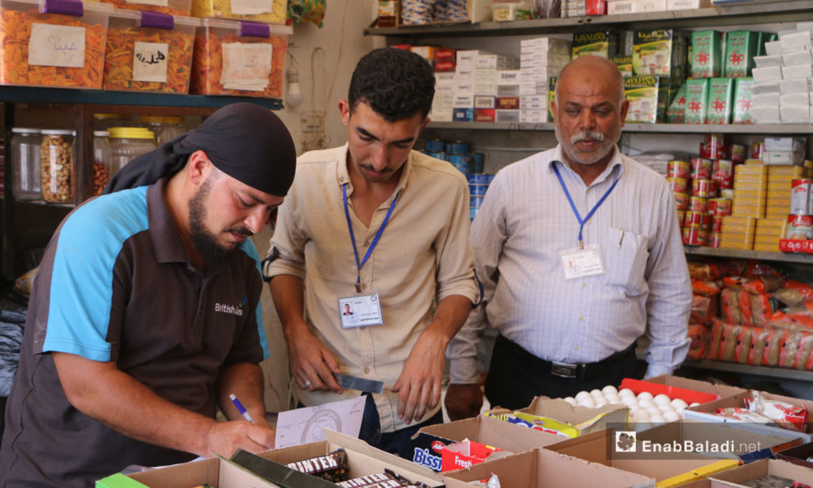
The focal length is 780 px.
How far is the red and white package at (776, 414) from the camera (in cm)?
201.6
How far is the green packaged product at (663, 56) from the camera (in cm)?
394.1
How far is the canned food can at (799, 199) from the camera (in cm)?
357.6
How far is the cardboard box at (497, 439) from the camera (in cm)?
170.2
